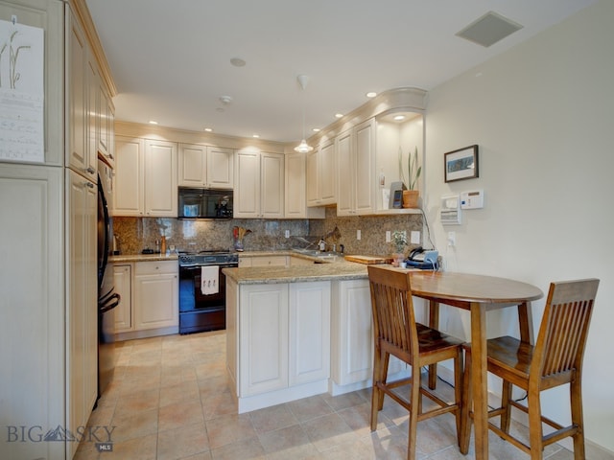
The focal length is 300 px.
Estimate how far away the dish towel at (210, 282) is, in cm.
365.6
